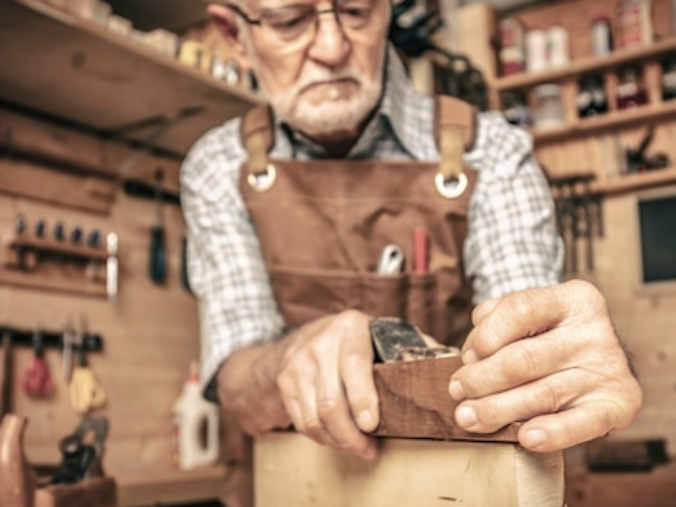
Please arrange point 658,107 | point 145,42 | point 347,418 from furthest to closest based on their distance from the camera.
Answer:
point 658,107 → point 145,42 → point 347,418

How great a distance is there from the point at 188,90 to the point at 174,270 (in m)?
0.81

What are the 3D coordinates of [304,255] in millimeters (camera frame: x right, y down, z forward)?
(-66, 3, 1488)

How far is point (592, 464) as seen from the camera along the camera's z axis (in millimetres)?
2652

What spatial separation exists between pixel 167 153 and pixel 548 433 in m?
2.31

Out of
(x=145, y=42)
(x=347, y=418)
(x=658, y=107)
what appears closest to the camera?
(x=347, y=418)

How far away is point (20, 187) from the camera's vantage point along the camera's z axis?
220 cm

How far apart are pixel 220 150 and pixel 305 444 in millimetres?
728

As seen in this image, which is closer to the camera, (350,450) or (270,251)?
(350,450)

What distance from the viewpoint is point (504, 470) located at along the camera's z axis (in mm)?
697

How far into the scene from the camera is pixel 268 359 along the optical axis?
3.77ft

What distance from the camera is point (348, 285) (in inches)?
57.0

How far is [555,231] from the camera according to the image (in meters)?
1.44

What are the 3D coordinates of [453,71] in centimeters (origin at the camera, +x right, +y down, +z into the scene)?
(53, -84, 353)

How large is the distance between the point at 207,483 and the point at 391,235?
131 cm

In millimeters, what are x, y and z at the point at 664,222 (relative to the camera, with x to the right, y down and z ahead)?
(1413, -133, 3312)

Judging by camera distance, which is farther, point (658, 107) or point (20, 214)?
point (658, 107)

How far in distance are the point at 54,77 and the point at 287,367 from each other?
4.71 feet

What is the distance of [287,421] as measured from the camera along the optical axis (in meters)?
1.13

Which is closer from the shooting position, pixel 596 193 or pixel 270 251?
pixel 270 251

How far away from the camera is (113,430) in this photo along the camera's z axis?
2.44 meters

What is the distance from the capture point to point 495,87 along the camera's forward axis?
12.2 feet

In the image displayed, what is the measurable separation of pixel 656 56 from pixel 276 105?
8.09ft
